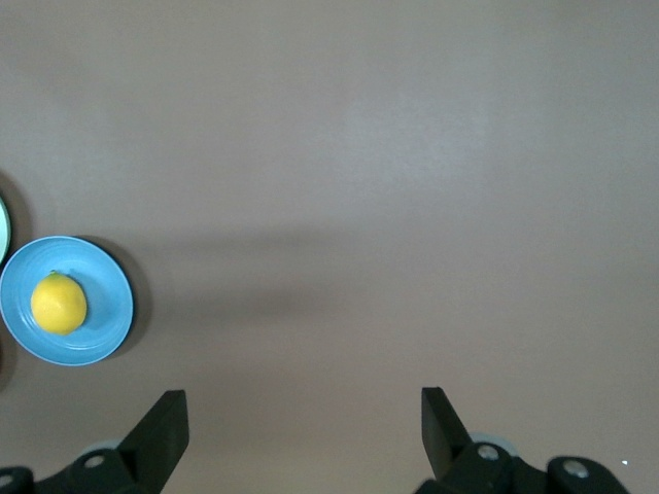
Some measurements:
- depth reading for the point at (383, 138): 56.0 centimetres
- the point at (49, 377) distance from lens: 62.6 centimetres
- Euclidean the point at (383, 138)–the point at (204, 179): 26.3 centimetres
